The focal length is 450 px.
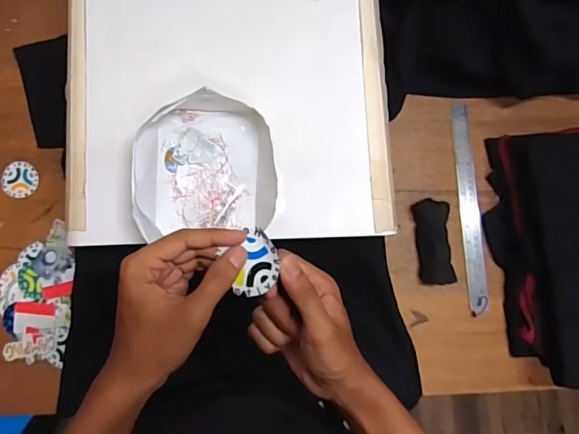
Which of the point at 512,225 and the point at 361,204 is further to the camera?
the point at 512,225

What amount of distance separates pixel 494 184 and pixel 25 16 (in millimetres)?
811

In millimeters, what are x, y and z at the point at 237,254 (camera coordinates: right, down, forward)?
(-42, 28, 355)

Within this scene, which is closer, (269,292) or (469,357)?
(269,292)

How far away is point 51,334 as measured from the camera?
2.088 ft

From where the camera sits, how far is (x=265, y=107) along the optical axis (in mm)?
563

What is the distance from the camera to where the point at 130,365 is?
320mm

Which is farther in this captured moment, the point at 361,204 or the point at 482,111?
the point at 482,111

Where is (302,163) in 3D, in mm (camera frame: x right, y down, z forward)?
(14, -67, 562)

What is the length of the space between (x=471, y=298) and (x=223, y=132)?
18.36 inches

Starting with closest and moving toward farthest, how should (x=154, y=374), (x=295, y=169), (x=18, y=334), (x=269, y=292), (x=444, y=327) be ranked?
(x=154, y=374), (x=269, y=292), (x=295, y=169), (x=18, y=334), (x=444, y=327)

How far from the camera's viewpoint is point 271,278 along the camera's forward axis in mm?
362

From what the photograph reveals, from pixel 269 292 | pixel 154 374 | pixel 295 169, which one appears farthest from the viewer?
pixel 295 169

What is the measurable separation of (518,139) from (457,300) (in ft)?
0.85

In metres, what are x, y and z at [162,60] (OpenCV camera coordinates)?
(-0.162, -0.200, 0.545)

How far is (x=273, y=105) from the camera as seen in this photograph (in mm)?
566

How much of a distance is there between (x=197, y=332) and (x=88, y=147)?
30.9 cm

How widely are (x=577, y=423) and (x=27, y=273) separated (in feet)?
5.45

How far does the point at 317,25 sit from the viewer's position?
57.6 centimetres

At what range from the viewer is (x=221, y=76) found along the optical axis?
0.56 metres

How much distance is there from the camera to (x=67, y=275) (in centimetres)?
64.3

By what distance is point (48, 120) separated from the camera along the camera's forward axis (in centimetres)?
67.3

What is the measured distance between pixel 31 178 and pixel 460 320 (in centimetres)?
70.0
